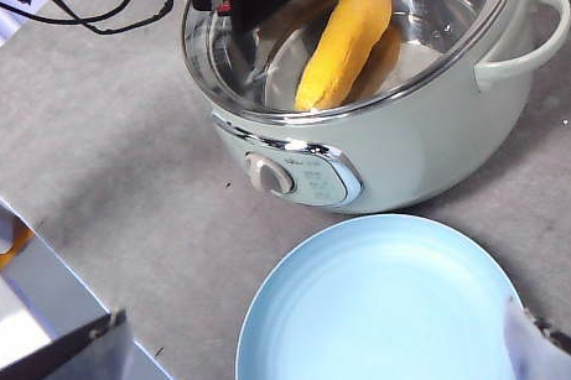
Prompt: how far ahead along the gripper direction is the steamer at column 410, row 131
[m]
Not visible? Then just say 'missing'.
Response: Approx. 0.228 m

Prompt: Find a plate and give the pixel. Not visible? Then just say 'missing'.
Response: column 380, row 354

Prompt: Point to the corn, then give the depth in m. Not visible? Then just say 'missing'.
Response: column 342, row 43, 0.420 m

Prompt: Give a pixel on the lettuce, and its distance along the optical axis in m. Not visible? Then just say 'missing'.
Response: missing

